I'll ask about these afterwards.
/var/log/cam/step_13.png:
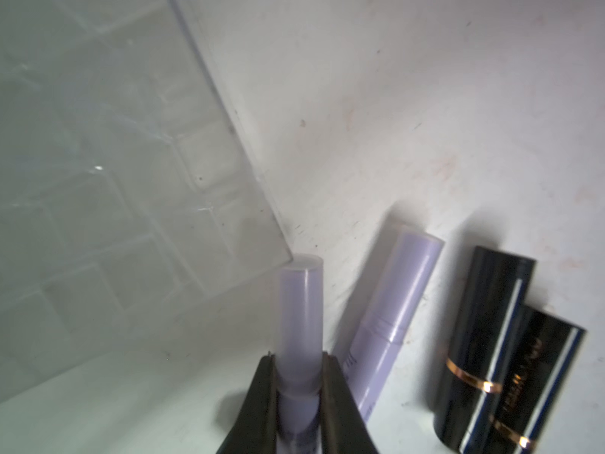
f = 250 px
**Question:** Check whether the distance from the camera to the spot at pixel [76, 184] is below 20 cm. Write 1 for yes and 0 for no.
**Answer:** 1

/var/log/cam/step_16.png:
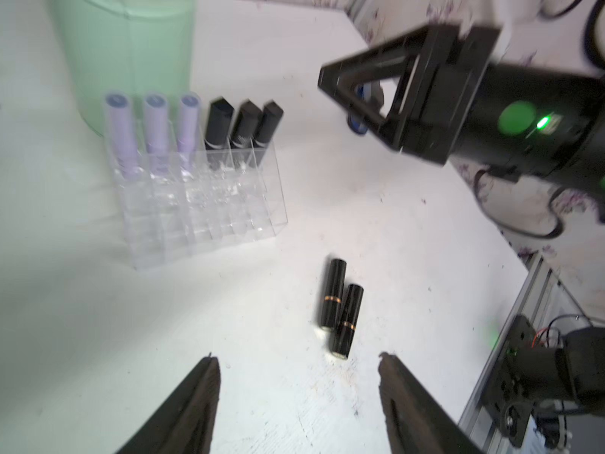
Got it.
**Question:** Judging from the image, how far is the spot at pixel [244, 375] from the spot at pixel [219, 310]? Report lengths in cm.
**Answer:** 6.0 cm.

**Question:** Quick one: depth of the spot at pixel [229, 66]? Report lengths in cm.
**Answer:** 37.6 cm.

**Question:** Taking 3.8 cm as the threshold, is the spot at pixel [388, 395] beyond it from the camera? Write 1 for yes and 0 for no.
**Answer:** 1

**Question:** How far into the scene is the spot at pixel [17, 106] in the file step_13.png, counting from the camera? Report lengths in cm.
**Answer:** 8.8 cm.

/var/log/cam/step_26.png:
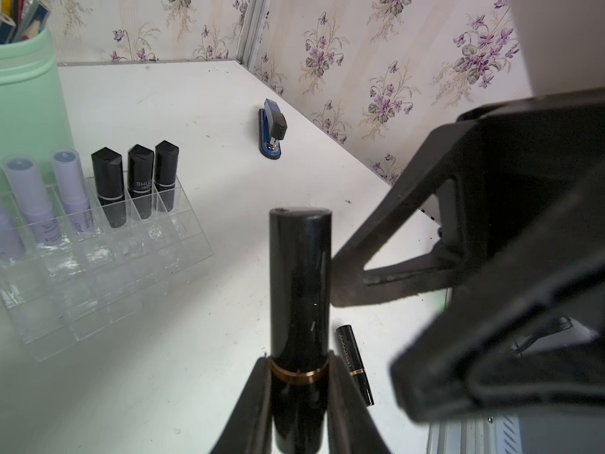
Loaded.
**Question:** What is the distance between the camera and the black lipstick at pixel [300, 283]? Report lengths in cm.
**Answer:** 7.4 cm.

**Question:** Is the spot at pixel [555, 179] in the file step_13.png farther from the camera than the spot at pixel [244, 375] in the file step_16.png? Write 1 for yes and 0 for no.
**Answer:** 0

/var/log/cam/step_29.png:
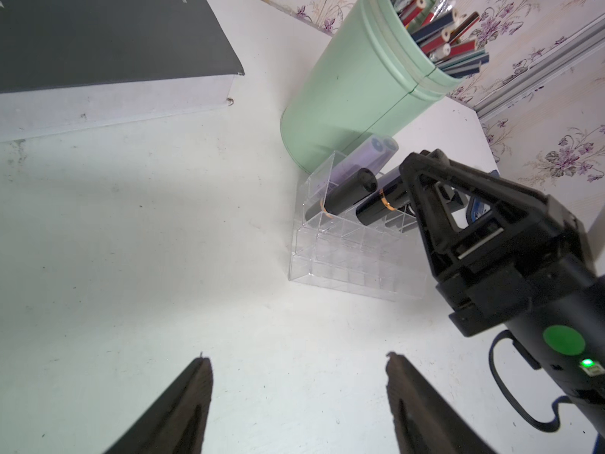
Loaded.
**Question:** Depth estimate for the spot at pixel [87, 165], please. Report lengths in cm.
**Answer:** 18.6 cm.

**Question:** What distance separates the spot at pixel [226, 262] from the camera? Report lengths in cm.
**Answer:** 21.7 cm.

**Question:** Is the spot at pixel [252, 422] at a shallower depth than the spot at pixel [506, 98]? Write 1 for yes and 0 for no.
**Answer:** 1

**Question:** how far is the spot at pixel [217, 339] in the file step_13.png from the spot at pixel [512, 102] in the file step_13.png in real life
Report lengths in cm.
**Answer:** 15.1 cm.

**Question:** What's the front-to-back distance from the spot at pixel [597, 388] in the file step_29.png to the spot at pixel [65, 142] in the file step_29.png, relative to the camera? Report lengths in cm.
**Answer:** 6.0 cm.

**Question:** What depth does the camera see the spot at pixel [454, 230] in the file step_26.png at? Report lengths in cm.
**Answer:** 10.2 cm.

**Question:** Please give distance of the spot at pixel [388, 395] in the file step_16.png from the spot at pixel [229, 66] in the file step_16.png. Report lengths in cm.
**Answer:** 42.3 cm.

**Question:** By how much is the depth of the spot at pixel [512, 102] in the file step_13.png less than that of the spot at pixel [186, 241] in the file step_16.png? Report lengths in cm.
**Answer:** 15.1 cm.

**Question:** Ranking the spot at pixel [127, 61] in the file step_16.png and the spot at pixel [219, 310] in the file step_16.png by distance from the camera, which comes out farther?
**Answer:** The spot at pixel [219, 310] in the file step_16.png.

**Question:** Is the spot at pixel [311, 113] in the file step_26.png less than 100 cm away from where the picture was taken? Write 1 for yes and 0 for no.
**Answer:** 1

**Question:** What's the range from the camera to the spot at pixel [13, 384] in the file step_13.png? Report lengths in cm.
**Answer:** 10.3 cm.

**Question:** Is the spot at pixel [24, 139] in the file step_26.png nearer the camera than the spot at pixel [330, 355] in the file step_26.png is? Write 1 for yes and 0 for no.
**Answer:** 0

